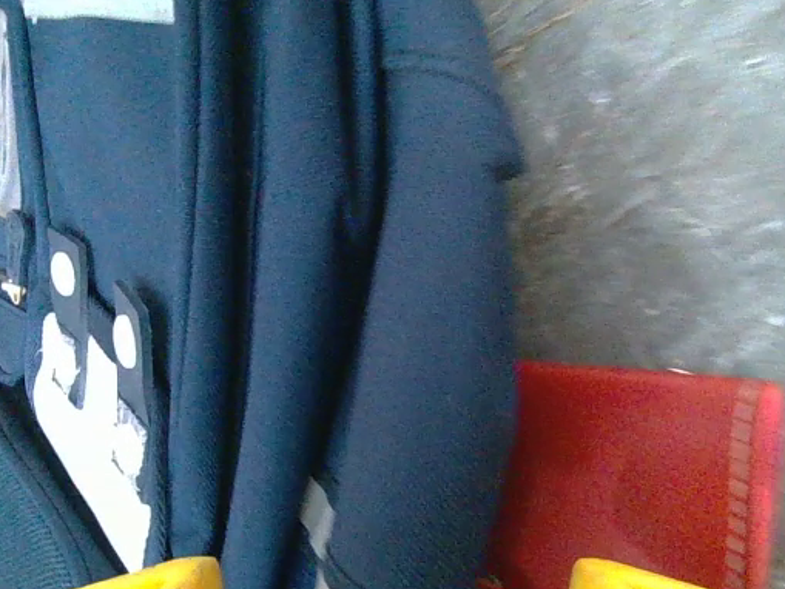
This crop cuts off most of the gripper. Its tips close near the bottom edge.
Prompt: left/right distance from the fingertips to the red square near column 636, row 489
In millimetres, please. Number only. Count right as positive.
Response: +42

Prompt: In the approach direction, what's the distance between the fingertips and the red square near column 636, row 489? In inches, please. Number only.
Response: 0.6

